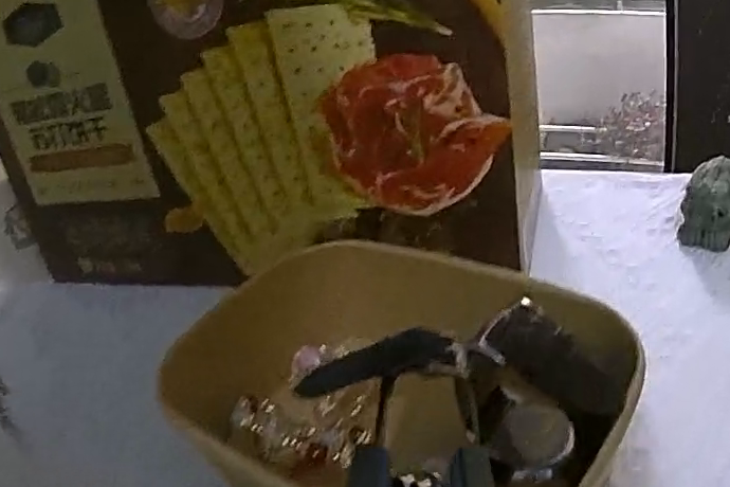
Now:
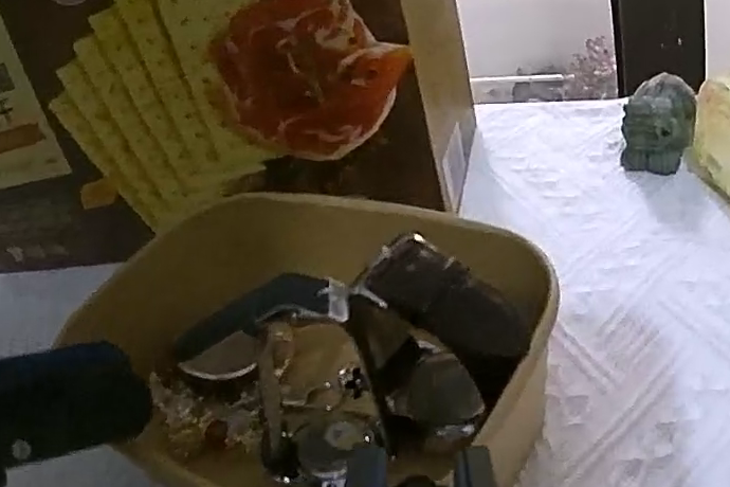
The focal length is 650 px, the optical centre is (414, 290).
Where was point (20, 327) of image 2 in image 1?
[87, 338]
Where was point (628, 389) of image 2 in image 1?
[684, 444]
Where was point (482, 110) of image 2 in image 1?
[548, 175]
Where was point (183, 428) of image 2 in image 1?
[281, 448]
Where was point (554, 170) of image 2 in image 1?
[617, 240]
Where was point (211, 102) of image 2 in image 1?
[313, 148]
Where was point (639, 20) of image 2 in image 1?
[693, 94]
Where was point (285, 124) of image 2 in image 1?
[383, 178]
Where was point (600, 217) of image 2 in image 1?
[658, 288]
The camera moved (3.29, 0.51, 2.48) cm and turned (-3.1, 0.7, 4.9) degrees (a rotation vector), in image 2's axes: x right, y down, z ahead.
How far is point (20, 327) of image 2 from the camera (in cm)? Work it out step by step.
Same point in image 1: (87, 338)
Lens distortion: too large to triangulate
Depth ≈ 32.0 cm
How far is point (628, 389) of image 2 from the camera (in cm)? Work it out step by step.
Same point in image 1: (684, 444)
Lens distortion: too large to triangulate
Depth ≈ 21.0 cm
